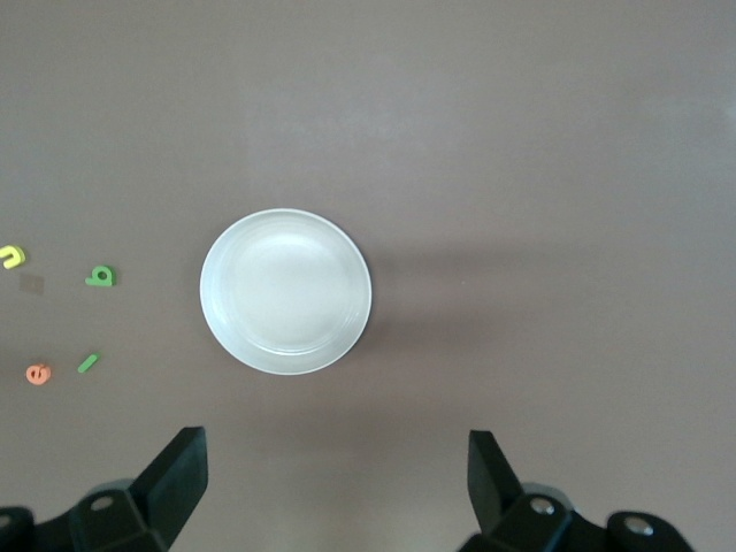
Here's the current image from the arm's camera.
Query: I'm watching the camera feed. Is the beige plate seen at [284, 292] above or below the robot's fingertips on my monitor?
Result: above
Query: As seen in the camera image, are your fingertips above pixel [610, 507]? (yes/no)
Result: yes
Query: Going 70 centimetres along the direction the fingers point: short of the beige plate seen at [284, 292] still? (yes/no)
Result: no
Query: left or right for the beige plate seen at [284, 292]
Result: left
